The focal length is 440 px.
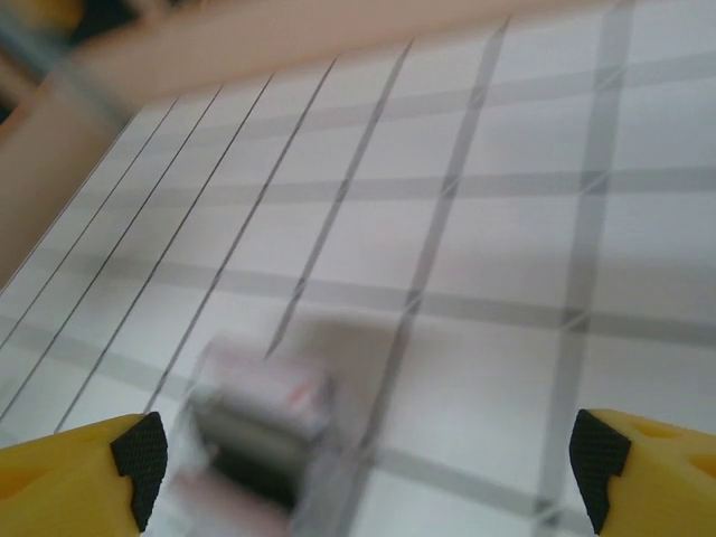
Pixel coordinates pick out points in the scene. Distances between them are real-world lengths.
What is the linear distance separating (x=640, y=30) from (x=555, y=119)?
10.1 cm

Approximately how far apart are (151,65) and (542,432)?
0.697 metres

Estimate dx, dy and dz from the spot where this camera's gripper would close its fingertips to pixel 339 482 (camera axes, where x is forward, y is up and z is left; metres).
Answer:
(0.148, -0.081, 0.012)

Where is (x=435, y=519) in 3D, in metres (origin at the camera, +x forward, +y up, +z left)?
(0.224, -0.126, -0.040)

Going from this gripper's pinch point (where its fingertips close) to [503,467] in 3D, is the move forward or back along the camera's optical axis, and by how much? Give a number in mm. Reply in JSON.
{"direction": "forward", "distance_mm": 130}

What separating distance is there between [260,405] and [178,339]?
0.177 m

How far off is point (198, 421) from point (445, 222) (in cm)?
21.1

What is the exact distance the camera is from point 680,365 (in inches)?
8.38

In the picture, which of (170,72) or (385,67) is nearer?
(385,67)

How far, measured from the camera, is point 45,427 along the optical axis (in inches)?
15.84

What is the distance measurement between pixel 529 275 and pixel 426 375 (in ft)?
0.291

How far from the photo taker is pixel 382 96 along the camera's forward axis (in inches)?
17.59

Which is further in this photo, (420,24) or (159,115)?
(159,115)

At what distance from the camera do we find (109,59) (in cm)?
66.7

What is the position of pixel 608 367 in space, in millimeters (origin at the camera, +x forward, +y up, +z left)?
(226, -49, -129)

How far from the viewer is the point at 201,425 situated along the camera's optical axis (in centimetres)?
25.1

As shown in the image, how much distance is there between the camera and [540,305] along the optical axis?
0.259m

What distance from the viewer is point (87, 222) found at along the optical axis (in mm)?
599

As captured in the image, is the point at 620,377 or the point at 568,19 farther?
the point at 568,19

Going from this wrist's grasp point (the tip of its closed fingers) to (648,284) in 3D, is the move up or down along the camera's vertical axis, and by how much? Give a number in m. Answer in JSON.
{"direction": "up", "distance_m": 0.028}

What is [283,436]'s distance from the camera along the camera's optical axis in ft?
0.735

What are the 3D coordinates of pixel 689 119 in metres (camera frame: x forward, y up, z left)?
(0.281, 0.099, -0.214)

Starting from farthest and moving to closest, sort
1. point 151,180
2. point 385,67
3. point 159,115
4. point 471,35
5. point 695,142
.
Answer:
point 159,115 > point 151,180 > point 385,67 > point 471,35 > point 695,142

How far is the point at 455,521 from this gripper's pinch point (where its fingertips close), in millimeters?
162

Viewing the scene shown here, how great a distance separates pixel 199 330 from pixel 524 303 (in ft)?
0.869

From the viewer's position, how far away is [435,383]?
263 millimetres

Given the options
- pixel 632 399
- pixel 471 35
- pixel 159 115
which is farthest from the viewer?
pixel 159 115
